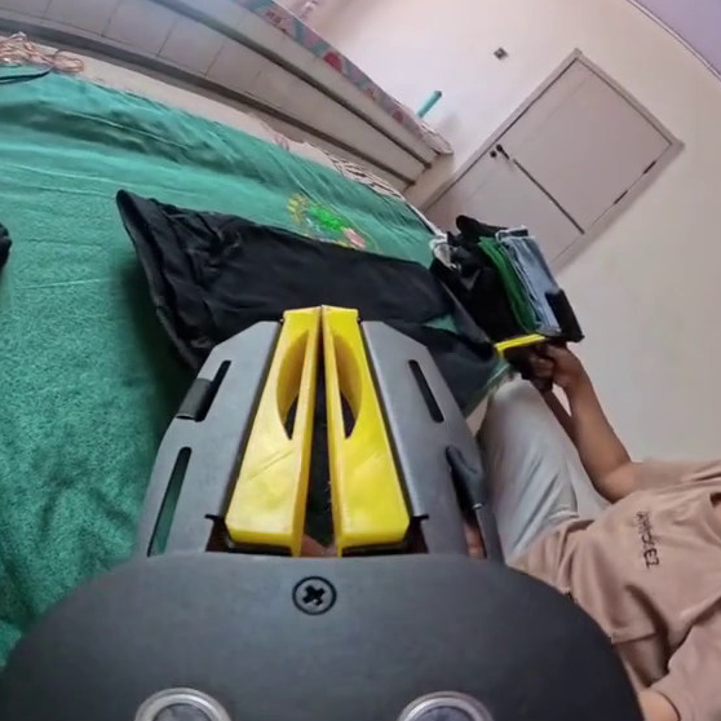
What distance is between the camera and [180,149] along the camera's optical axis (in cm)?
63.2

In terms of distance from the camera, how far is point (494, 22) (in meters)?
2.70

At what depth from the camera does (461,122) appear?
3169 mm

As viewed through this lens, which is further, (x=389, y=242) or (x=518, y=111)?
(x=518, y=111)

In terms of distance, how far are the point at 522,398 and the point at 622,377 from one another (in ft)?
9.76

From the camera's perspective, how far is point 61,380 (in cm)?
25.9

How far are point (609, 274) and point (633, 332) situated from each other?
0.59 m

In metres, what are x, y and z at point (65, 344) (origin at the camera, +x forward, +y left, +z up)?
(0.279, 0.284, 0.008)

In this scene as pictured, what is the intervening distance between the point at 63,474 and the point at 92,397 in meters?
0.08

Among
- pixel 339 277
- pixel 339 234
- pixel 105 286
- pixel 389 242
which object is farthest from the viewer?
pixel 389 242

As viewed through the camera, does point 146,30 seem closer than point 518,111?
Yes

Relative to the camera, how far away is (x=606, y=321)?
9.845 feet

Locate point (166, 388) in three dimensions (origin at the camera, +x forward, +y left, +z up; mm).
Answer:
(338, 197, -32)

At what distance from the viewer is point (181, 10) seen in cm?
95.3

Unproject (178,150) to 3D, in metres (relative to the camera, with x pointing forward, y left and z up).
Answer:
(0.631, 0.387, 0.445)

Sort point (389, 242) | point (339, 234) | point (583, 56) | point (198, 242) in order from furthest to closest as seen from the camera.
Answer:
point (583, 56) → point (389, 242) → point (339, 234) → point (198, 242)

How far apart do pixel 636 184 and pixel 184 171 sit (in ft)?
12.58

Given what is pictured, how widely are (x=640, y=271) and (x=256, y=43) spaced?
355.7 centimetres

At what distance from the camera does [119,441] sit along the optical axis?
0.27 metres

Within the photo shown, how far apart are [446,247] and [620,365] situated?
8.674 feet

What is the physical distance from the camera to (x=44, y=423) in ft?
0.75

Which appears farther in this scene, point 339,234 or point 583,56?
point 583,56

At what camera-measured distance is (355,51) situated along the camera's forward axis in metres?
3.37
